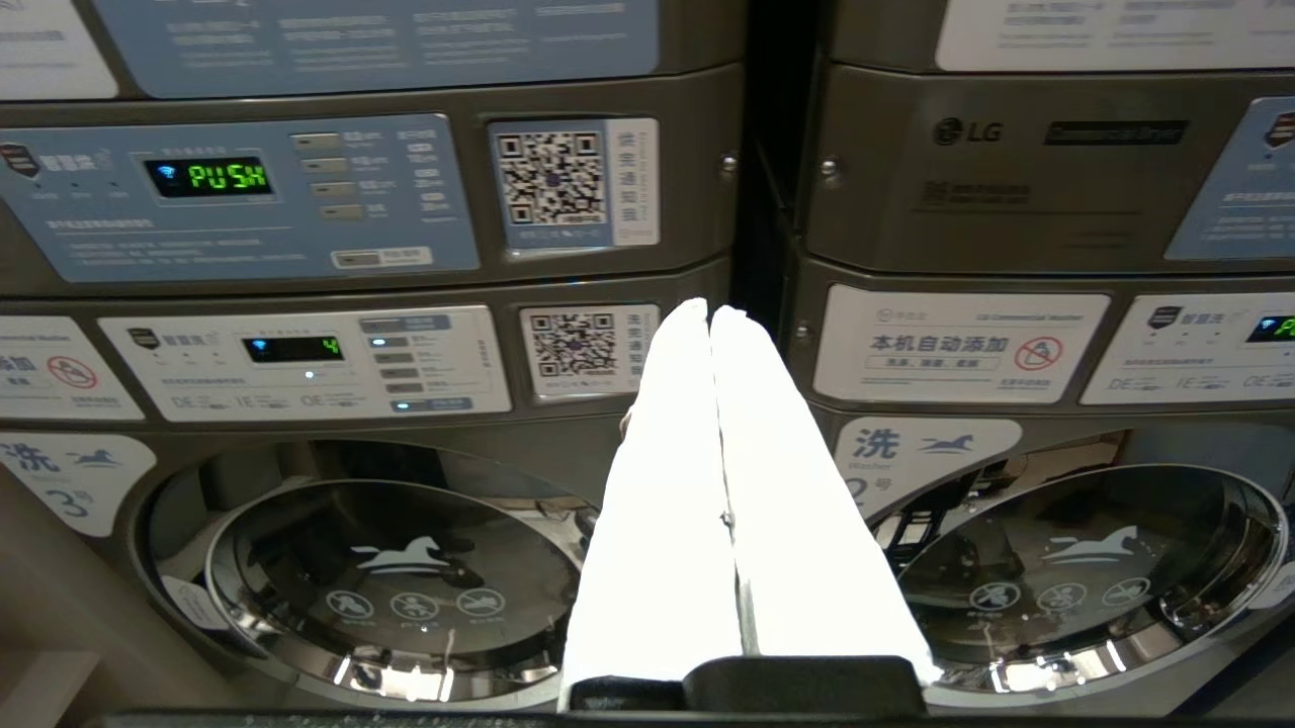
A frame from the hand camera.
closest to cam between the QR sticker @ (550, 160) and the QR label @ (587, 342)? Of the QR sticker @ (550, 160) and the QR label @ (587, 342), the camera is closer to the QR sticker.
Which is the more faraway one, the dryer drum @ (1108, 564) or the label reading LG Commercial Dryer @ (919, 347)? Comparing how far the dryer drum @ (1108, 564) and the label reading LG Commercial Dryer @ (919, 347) are from the camera, the farther is the dryer drum.
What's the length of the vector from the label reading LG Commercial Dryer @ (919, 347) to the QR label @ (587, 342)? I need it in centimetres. Taking depth into account, the label reading LG Commercial Dryer @ (919, 347) and the QR label @ (587, 342) are 24.8 centimetres apart.
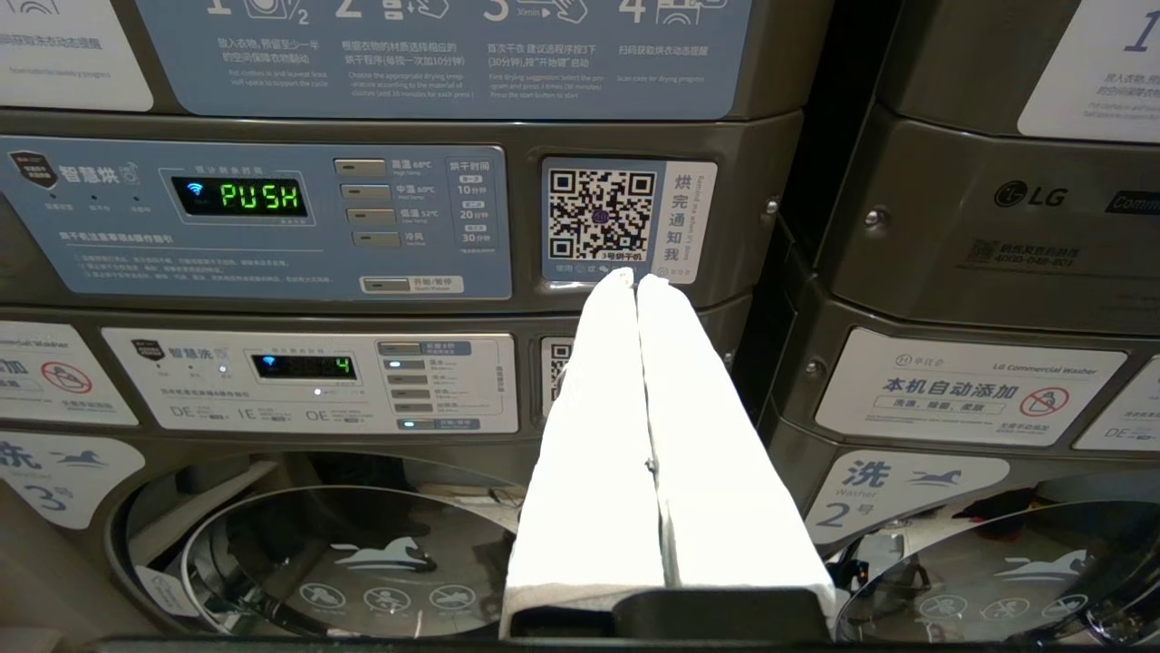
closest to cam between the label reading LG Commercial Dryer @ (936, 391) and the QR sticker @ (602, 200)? Of the label reading LG Commercial Dryer @ (936, 391) and the QR sticker @ (602, 200), the camera is closer to the QR sticker.
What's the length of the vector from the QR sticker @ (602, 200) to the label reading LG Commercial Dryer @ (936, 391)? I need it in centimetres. Taking depth into account, the QR sticker @ (602, 200) and the label reading LG Commercial Dryer @ (936, 391) are 30.3 centimetres apart.
